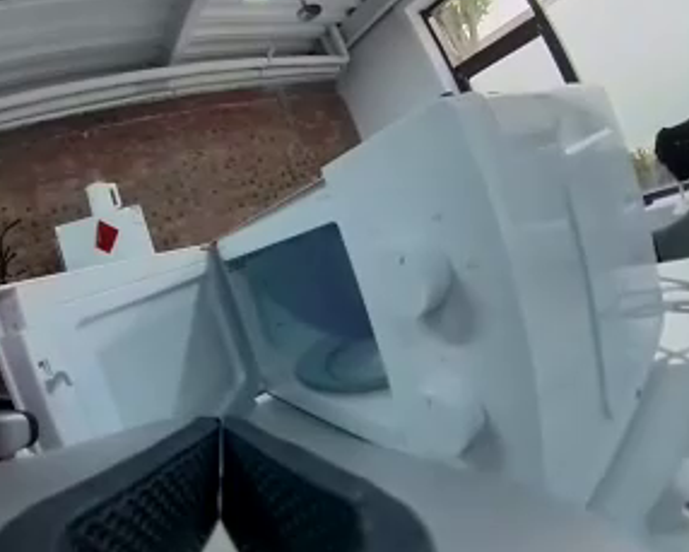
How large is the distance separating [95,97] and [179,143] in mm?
778

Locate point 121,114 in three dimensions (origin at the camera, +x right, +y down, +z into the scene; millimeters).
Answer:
(-1700, -1299, 2331)

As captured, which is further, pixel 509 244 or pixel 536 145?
pixel 536 145

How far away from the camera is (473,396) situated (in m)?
0.18

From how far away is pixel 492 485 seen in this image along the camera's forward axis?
7.61 inches

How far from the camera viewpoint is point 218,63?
246.6 cm

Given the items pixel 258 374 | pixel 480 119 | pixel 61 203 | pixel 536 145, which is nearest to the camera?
pixel 480 119

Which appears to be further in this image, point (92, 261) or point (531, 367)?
point (92, 261)

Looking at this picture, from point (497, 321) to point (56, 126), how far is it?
307.2 cm

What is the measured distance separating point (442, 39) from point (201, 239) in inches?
110.41

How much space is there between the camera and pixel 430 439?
0.704ft

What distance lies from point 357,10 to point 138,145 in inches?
96.68

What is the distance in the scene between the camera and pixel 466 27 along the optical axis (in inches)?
113.73

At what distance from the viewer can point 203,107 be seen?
2766 mm

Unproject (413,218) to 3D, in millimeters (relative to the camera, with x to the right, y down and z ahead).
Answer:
(33, -27, 177)

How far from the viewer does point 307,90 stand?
345.3cm

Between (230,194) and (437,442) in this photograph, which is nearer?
(437,442)

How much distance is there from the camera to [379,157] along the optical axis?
17.7 cm

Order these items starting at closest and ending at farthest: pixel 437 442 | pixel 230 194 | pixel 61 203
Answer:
pixel 437 442 < pixel 61 203 < pixel 230 194

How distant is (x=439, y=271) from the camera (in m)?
0.17

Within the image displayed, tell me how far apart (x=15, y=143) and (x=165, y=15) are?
1501mm

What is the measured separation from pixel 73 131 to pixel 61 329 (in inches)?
111.48

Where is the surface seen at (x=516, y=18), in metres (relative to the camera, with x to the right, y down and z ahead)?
(1.514, -1.968, 2.580)
